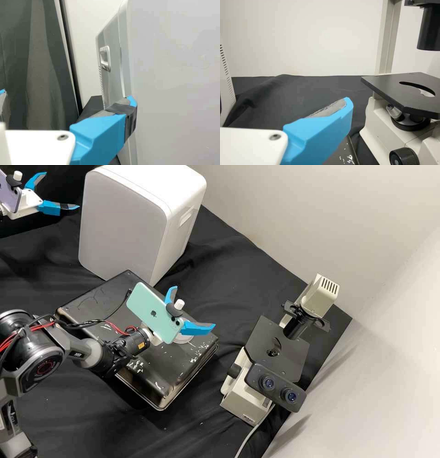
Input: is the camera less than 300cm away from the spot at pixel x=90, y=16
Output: Yes.
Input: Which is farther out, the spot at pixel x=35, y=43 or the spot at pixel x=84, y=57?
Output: The spot at pixel x=84, y=57.
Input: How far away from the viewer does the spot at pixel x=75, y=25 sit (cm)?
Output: 143cm.
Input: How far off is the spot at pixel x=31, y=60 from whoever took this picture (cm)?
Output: 99cm.
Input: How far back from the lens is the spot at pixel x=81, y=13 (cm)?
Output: 140cm.
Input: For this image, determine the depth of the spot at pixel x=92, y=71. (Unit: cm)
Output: 149cm.
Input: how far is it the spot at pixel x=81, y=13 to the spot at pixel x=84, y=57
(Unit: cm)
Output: 39cm.
